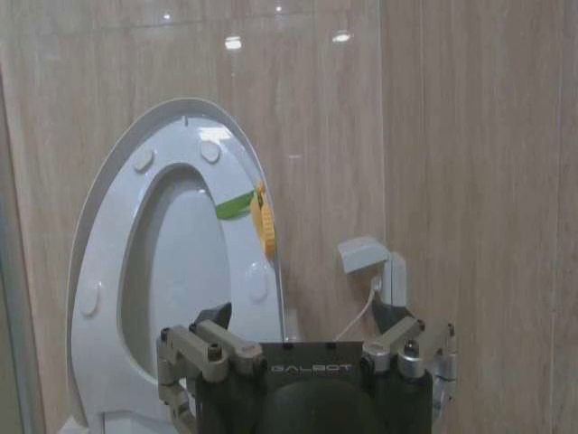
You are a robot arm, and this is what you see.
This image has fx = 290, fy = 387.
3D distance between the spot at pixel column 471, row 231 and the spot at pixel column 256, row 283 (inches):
13.0
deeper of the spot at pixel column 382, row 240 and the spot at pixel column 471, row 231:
spot at pixel column 382, row 240
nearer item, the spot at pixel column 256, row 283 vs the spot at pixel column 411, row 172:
spot at pixel column 256, row 283
